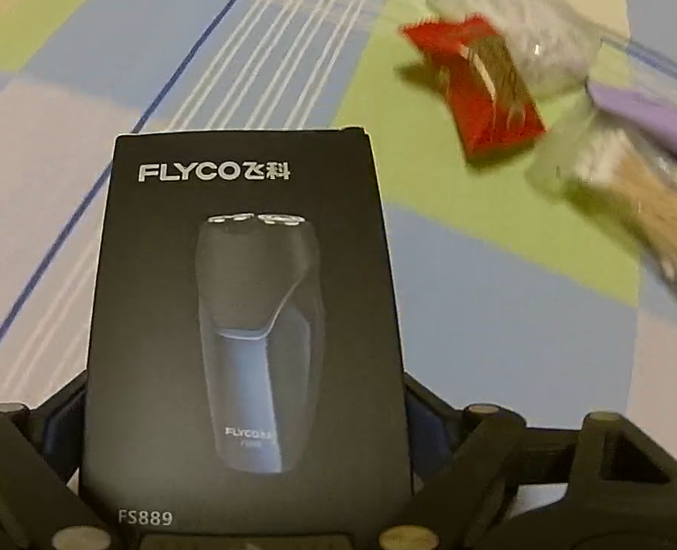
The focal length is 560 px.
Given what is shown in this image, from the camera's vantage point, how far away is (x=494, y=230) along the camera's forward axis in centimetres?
21.3

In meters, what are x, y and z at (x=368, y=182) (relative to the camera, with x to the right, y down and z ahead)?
(0.008, -0.023, 0.140)

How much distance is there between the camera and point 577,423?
18.4 cm

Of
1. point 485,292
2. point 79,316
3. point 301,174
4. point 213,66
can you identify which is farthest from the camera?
point 213,66

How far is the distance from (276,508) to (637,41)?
328 mm

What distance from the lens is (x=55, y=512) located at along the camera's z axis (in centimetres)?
6.2

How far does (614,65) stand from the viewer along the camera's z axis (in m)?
0.27

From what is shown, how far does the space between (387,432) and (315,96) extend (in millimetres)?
162

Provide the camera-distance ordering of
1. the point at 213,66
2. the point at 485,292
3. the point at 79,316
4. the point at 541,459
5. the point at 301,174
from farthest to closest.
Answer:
the point at 213,66 → the point at 485,292 → the point at 79,316 → the point at 301,174 → the point at 541,459

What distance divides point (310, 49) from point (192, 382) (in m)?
0.18

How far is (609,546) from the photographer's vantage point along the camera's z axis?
0.193ft

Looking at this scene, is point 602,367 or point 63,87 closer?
point 602,367

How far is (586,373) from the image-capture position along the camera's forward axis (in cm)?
19.2

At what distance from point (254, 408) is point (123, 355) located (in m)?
0.03

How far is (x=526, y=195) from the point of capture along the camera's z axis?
0.732 ft

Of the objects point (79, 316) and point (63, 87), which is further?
point (63, 87)

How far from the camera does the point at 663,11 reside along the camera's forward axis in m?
0.31

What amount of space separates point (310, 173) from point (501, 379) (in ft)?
0.33

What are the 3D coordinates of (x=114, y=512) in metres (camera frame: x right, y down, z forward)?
(-0.043, 0.048, 0.098)

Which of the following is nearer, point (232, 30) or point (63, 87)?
point (63, 87)

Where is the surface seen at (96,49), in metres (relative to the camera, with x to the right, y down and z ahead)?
(-0.111, -0.106, 0.230)

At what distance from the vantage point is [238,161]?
13.8 cm

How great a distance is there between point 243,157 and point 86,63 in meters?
0.14
